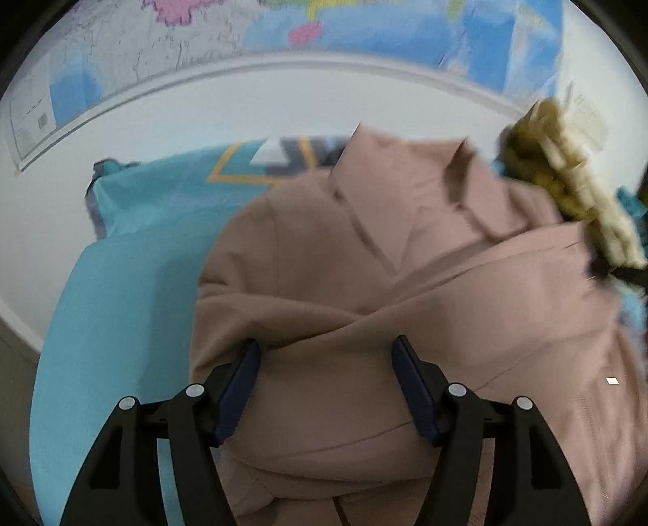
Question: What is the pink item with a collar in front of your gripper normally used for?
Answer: Wearing as clothing

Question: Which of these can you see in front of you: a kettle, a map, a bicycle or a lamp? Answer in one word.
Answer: Map

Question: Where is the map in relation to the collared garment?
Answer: The map is on the wall behind and above the collared garment.

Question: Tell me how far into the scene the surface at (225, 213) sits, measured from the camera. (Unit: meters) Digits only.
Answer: 0.25

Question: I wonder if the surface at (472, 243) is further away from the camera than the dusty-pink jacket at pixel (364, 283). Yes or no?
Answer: Yes

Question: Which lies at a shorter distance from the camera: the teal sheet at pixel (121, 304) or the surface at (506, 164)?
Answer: teal sheet at pixel (121, 304)

